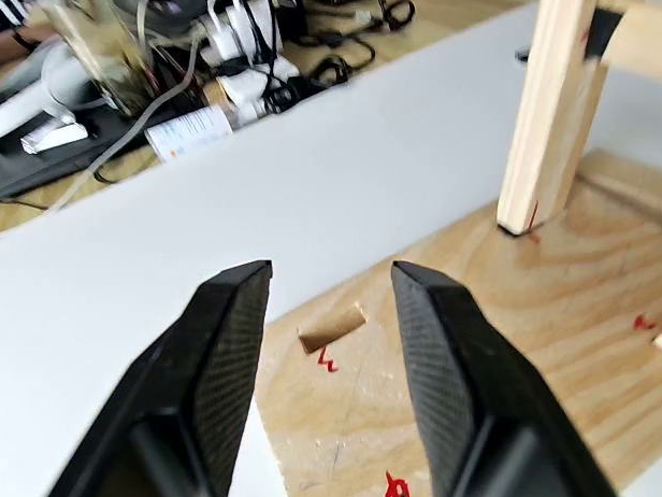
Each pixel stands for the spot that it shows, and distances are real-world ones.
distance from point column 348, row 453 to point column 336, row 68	431 mm
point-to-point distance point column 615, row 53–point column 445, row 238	118 mm
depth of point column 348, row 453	151 mm
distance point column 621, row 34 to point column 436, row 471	190 mm
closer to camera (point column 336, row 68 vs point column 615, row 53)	point column 615, row 53
